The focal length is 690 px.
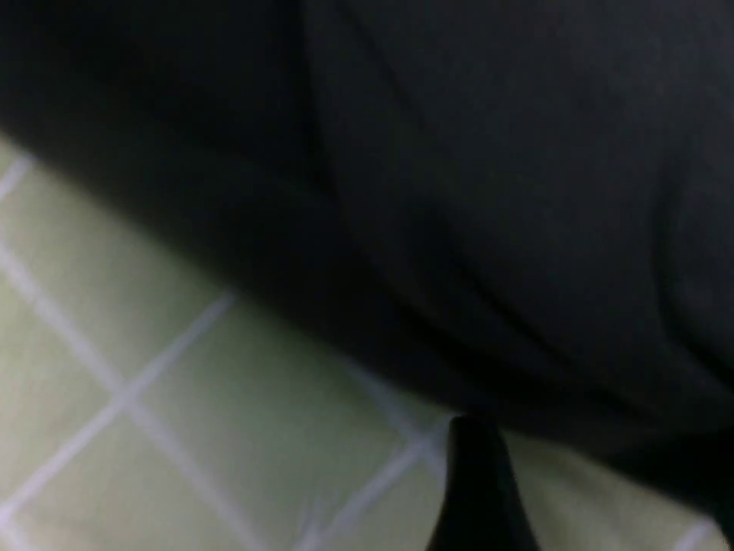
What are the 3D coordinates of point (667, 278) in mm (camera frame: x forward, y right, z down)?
(124, 53, 1)

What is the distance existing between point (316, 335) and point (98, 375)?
4.8cm

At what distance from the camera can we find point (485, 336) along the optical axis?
133 millimetres

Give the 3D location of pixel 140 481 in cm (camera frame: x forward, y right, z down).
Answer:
(14.8, -4.9, 4.4)

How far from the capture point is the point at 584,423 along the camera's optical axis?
134 mm

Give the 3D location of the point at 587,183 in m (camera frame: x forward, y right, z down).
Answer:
(0.127, 0.040, -0.017)

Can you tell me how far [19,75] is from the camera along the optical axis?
5.76 inches

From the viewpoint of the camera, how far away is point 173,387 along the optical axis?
0.15 metres

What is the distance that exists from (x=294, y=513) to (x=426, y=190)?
2.84 inches

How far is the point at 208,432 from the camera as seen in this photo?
0.479ft

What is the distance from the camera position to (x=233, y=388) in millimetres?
145

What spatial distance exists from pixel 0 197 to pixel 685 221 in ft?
0.45

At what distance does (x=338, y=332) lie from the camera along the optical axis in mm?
140

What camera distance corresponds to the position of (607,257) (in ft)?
0.41

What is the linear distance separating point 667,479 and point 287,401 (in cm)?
7.7

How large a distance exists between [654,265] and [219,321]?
0.280 ft

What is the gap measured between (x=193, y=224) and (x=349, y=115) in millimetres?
39

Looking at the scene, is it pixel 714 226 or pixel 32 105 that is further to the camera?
pixel 32 105

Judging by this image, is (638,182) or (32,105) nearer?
(638,182)

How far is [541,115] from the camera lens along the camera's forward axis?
129 millimetres
